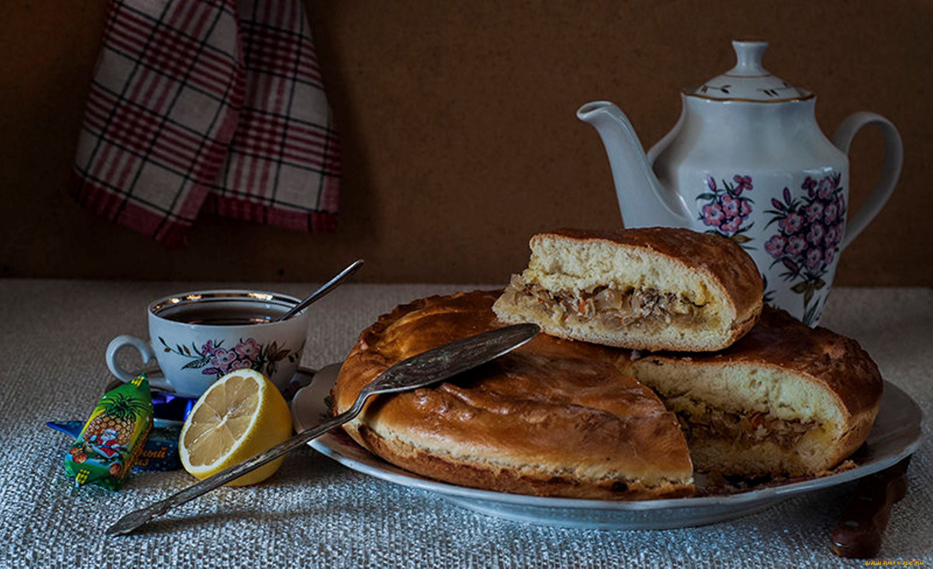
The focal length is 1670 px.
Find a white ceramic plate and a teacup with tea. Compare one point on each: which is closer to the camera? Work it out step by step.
White ceramic plate: at (614, 515), depth ≈ 82.5 cm
Teacup with tea: at (217, 339), depth ≈ 94.6 cm
Compare the depths: 82.5 < 94.6
Answer: white ceramic plate
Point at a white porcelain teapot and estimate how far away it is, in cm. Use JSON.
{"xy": [750, 175], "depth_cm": 107.2}
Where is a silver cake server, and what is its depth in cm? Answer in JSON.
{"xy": [382, 383], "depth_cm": 85.9}
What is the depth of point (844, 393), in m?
0.87
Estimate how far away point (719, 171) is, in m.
1.08
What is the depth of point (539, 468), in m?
0.81
